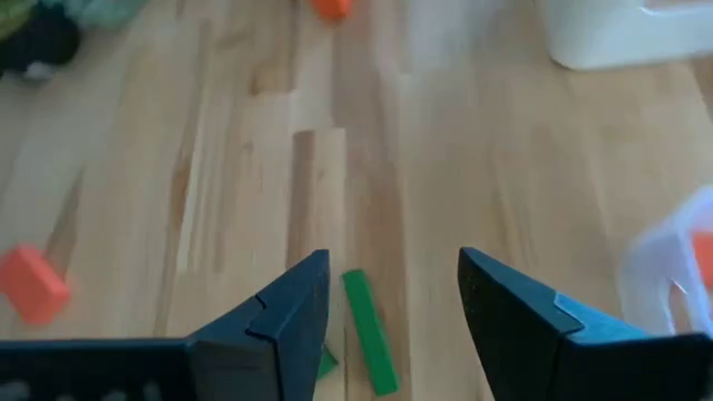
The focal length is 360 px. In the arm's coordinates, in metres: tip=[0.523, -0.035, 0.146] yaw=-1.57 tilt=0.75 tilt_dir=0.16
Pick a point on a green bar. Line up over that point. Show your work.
Green bar: at (370, 328)
Spot straight below the gripper: (411, 310)
Gap right in the image ≈ -0.026 m
Gap up in the image ≈ -0.012 m
Image right, in the arm's axes = (cos(yaw), sin(yaw)) = (cos(-1.57), sin(-1.57)) = (0.001, -1.000)
Image up, in the arm's axes = (-sin(yaw), cos(yaw)) = (1.000, 0.001)
Move = gap right × image right + gap up × image up = -0.026 × (0.001, -1.000) + (-0.012) × (1.000, 0.001) = (-0.012, 0.026) m
Target = tip + move = (0.523, -0.035) + (-0.012, 0.026) = (0.511, -0.009) m
Length of the move = √((-0.012)² + 0.026²) = 0.029 m
Lined up before moving (within 0.02 m)? 0.029 ≥ 0.02, so no
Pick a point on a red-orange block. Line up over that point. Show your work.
Red-orange block: at (36, 290)
Spot straight below the gripper: (411, 310)
Gap right in the image ≈ -0.280 m
Gap up in the image ≈ 0.015 m
Image right, in the arm's axes = (cos(yaw), sin(yaw)) = (cos(-1.57), sin(-1.57)) = (0.001, -1.000)
Image up, in the arm's axes = (-sin(yaw), cos(yaw)) = (1.000, 0.001)
Move = gap right × image right + gap up × image up = -0.280 × (0.001, -1.000) + 0.015 × (1.000, 0.001) = (0.015, 0.280) m
Target = tip + move = (0.523, -0.035) + (0.015, 0.280) = (0.538, 0.245) m
Length of the move = √(0.015² + 0.280²) = 0.280 m
Lined up before moving (within 0.02 m)? 0.280 ≥ 0.02, so no
